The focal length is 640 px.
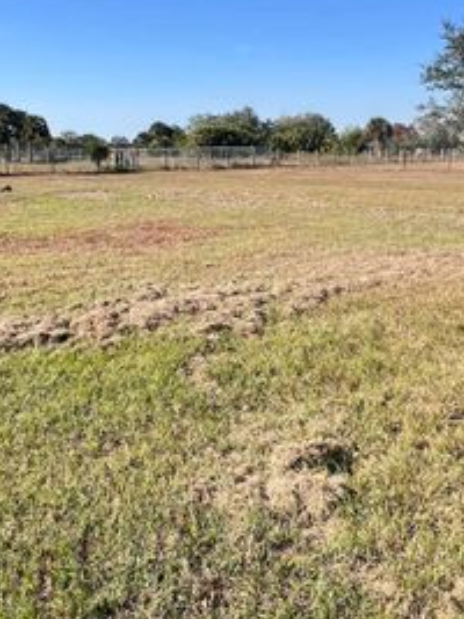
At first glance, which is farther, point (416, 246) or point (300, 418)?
point (416, 246)

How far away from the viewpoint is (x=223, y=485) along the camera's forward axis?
3.18m

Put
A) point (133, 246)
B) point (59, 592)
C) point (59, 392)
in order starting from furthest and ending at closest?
point (133, 246) > point (59, 392) > point (59, 592)

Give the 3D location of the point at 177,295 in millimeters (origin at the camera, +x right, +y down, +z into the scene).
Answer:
(-568, -180, 6613)

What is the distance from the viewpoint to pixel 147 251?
9441 mm

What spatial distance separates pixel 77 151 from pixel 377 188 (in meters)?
26.8

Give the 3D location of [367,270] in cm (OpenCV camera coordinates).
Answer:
(171, -54, 810)

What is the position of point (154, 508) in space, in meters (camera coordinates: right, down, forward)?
(-0.35, 0.86, 2.96)

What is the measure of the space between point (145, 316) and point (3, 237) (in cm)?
590

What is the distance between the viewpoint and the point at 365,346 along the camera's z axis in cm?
514

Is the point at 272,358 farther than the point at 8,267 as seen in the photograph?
No

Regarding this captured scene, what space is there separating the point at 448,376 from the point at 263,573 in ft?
7.97

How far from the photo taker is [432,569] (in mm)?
2594

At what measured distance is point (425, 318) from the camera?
19.4ft

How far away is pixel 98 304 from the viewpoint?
246 inches

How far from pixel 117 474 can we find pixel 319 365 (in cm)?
197

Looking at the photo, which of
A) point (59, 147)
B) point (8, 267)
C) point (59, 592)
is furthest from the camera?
point (59, 147)

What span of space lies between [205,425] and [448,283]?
4.56 metres

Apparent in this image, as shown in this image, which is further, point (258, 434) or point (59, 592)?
point (258, 434)

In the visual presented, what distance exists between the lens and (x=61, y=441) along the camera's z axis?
354cm

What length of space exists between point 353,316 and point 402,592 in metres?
3.66

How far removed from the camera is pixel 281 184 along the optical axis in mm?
26579

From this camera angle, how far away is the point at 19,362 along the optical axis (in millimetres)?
4696
